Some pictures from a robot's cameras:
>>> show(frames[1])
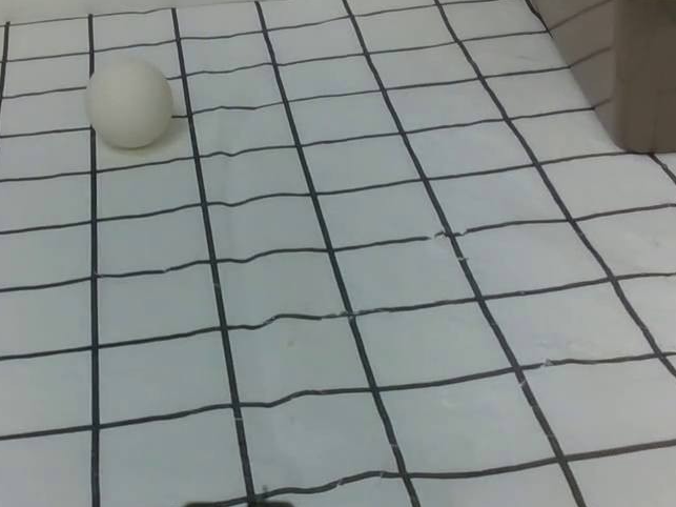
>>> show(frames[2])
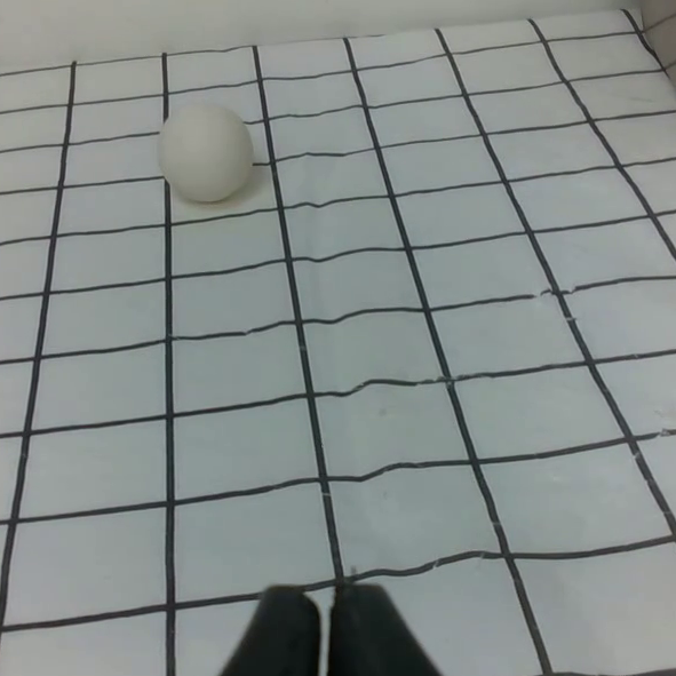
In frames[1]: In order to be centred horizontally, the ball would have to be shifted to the right.
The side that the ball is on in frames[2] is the left.
